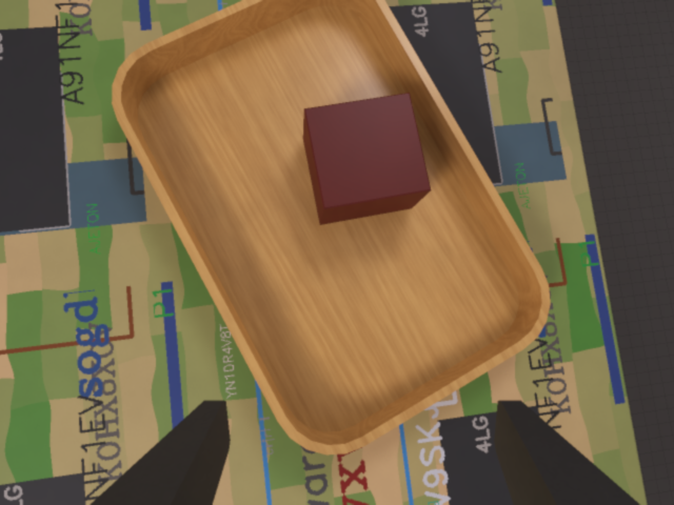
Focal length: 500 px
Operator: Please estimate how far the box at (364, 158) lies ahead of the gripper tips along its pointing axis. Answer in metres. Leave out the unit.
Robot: 0.199
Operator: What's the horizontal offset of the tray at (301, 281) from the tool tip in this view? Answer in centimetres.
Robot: 3.8 to the left
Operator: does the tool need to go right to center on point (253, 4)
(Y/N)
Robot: N
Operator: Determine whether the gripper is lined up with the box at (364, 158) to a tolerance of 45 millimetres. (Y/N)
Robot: Y
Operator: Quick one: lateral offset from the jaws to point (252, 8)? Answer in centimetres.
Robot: 7.1 to the left
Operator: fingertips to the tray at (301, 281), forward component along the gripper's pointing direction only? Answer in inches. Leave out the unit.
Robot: 8.4
